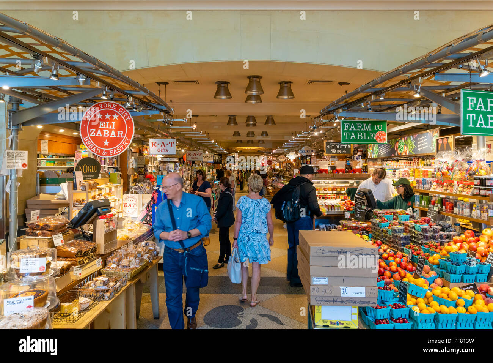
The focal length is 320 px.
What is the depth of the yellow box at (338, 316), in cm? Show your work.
Opposite edges: (314, 316), (358, 317)
True size ~ 32.6 cm
Apparent size = sqrt((358 - 314)**2 + (317 - 316)**2) = 44 px
Depth = focal length * true size / apparent size = 320 * 32.6 / 44 = 237.1 cm
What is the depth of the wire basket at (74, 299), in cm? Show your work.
Opposite edges: (52, 320), (99, 299)
True size ~ 38.4 cm
Apparent size = sqrt((99 - 52)**2 + (320 - 299)**2) = 51 px
Depth = focal length * true size / apparent size = 320 * 38.4 / 51 = 240.9 cm
